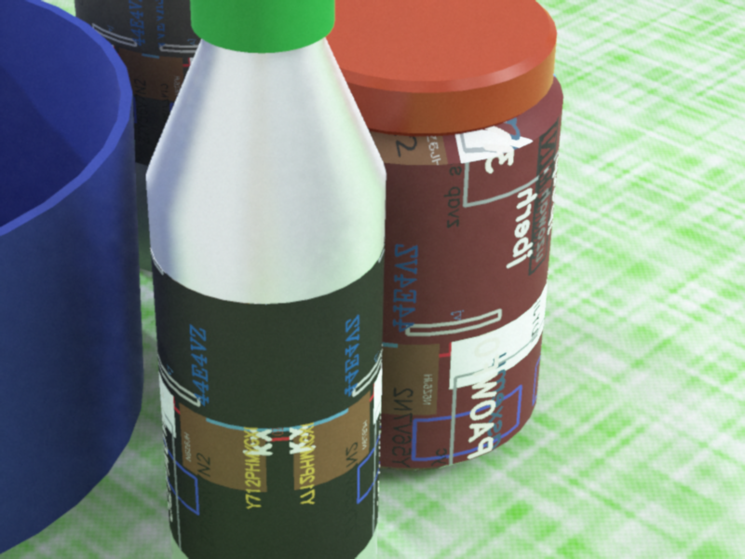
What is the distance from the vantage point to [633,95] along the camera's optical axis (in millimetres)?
656

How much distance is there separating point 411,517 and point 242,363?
100mm

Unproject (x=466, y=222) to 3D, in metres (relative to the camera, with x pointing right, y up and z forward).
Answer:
(0.023, 0.014, 0.423)

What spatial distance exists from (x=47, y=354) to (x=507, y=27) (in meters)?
0.141

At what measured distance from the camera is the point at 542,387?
506 millimetres

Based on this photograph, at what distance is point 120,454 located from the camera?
0.478 meters

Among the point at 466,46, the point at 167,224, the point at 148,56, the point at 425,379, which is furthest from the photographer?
the point at 148,56

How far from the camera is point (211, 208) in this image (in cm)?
35.9

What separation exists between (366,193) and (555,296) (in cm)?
18.7

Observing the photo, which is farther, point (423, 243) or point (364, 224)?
point (423, 243)

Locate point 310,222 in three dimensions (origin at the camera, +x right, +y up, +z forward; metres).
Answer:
(-0.013, 0.012, 0.360)

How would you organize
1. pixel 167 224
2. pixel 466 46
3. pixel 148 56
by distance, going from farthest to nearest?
pixel 148 56, pixel 466 46, pixel 167 224

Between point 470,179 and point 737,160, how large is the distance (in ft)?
0.748

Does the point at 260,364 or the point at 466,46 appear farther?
the point at 466,46

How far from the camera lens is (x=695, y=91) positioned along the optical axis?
66.0 cm

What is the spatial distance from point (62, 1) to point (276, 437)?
0.377 m

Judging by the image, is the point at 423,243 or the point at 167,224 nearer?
the point at 167,224

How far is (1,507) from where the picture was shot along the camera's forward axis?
43.7cm

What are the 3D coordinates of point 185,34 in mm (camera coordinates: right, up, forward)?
(-55, 71, 501)

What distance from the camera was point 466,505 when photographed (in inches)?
18.22

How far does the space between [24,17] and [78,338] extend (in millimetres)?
116

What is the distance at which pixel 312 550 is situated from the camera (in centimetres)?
41.1

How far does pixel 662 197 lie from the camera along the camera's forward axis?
1.952ft
